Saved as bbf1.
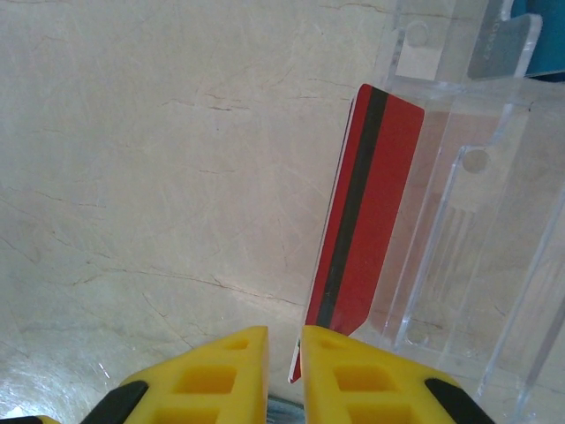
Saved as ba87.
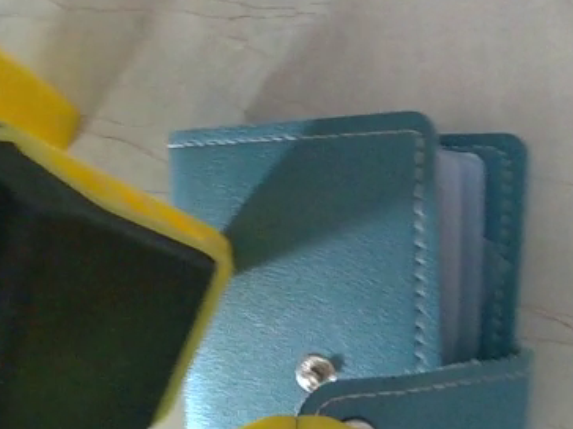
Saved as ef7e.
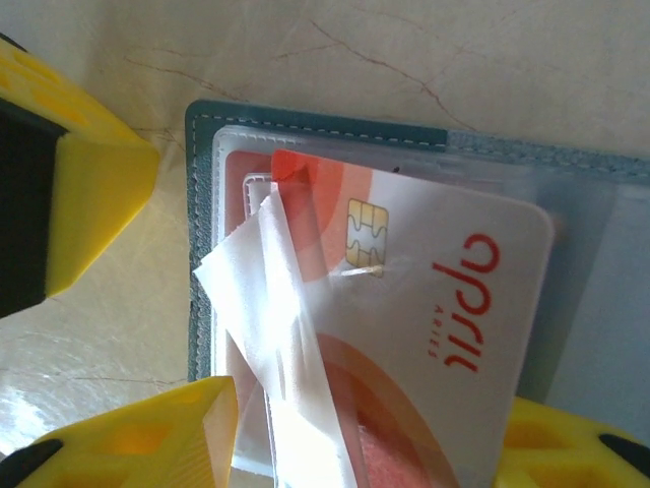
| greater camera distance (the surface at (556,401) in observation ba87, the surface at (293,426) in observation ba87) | The surface at (556,401) in observation ba87. |
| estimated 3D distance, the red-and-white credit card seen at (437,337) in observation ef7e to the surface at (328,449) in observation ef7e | 1.4 inches. |
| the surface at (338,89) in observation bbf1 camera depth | 5.1 inches. |
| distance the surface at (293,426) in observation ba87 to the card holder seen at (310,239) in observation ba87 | 1.9 inches. |
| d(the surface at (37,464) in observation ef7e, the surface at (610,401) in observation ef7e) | 4.3 inches. |
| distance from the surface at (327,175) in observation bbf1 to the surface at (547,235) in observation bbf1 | 3.2 inches. |
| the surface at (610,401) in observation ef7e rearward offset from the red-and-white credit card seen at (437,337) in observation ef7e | 1.1 inches. |
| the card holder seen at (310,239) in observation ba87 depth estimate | 5.0 inches. |
